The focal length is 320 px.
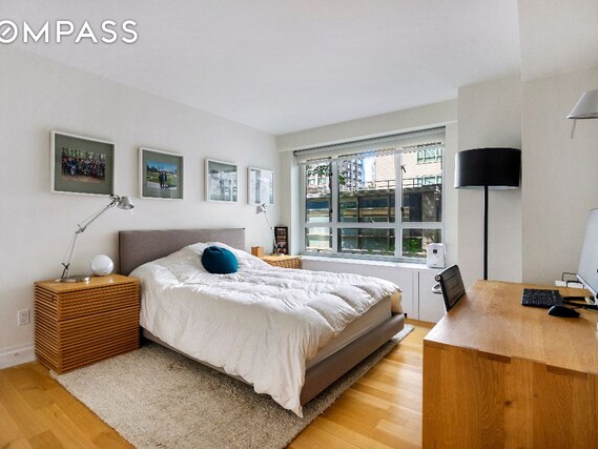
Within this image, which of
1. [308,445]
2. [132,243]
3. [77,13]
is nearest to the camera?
[308,445]

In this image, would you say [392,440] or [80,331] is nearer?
[392,440]

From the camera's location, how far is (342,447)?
1644 millimetres

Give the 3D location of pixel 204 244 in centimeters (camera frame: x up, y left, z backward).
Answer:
(-23, 108, -363)

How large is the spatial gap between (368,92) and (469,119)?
1.07 m

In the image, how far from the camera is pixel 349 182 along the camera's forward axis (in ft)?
16.1

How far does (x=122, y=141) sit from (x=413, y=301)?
365cm

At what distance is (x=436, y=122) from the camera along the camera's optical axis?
3864 millimetres

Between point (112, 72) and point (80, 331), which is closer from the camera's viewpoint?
point (80, 331)

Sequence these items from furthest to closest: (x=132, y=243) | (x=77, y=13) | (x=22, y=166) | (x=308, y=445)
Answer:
(x=132, y=243)
(x=22, y=166)
(x=77, y=13)
(x=308, y=445)

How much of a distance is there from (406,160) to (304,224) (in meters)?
1.87

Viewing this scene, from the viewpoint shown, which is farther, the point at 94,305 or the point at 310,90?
the point at 310,90

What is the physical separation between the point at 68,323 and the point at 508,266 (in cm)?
387

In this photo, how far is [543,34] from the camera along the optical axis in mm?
2022

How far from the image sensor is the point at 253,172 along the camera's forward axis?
4717 millimetres

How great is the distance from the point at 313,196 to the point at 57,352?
12.7ft

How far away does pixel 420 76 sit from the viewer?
3140mm

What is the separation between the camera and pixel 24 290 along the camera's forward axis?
2534 mm

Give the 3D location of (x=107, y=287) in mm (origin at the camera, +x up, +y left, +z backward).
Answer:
(-514, 1559, -2555)

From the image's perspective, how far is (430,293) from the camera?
12.3ft

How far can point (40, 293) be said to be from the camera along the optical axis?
2504mm

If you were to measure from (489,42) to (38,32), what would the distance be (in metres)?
3.44

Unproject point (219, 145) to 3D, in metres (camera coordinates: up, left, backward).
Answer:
(1.05, 1.06, -4.23)
